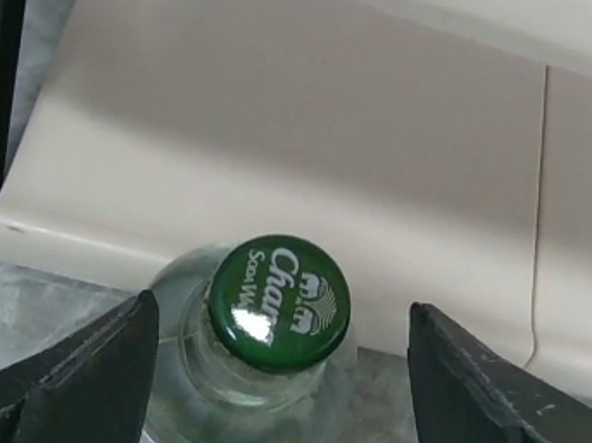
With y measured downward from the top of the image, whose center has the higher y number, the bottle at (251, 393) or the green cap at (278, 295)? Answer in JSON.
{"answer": "the bottle"}
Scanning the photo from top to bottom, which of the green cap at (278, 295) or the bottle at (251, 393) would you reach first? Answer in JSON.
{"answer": "the green cap"}
